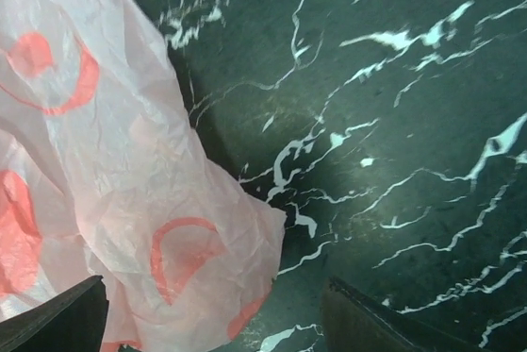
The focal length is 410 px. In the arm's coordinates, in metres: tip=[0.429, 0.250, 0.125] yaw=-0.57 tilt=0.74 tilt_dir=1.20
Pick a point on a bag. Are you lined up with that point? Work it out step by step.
Bag: pixel (18, 176)
Where the gripper would land if it went straight down: (213, 257)
Gap right in the image ≈ -0.088 m
Gap up in the image ≈ 0.037 m
Image right, in the arm's axes = (cos(yaw), sin(yaw)) = (cos(-0.57), sin(-0.57)) = (0.842, -0.540)
Image up, in the arm's axes = (-sin(yaw), cos(yaw)) = (0.540, 0.842)
Move = gap right * image right + gap up * image up = -0.088 * (0.842, -0.540) + 0.037 * (0.540, 0.842) = (-0.054, 0.079) m
Goal = tip + move = (0.429, 0.250) + (-0.054, 0.079) = (0.375, 0.329) m
Distance to move = sqrt((-0.054)^2 + 0.079^2) = 0.096 m
Lined up (within 0.02 m)? 0.096 >= 0.02, so no
